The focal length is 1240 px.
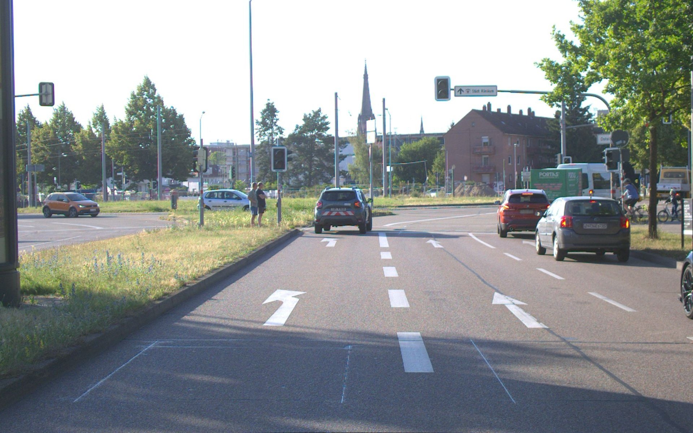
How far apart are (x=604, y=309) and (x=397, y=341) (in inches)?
189

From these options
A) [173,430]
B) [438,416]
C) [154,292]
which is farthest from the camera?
[154,292]

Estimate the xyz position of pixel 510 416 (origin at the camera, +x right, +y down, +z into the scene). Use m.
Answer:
(1.17, 1.43, 8.68)

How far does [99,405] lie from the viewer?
359 inches

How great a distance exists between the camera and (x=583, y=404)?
364 inches

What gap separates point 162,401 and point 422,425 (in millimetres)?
2119

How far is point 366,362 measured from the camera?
11.4 meters

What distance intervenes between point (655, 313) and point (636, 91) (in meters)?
16.1

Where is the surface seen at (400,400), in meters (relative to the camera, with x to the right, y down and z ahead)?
(0.42, 1.41, 9.33)

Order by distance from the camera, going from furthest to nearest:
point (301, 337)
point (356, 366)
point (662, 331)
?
1. point (662, 331)
2. point (301, 337)
3. point (356, 366)

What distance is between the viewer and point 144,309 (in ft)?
46.6

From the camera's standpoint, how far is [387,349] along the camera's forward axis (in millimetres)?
12281

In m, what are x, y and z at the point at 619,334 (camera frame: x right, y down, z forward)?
(3.08, 1.36, 13.80)

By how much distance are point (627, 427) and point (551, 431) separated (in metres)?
0.56

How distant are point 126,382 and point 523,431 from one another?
11.7 feet

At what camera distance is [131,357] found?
11609 millimetres

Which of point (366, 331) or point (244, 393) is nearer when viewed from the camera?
point (244, 393)

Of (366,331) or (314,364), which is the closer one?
(314,364)

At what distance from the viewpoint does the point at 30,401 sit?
909 centimetres

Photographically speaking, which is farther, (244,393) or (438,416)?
(244,393)

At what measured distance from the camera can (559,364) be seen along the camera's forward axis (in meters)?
11.2

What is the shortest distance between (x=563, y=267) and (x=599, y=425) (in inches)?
683

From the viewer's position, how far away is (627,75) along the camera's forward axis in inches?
1234
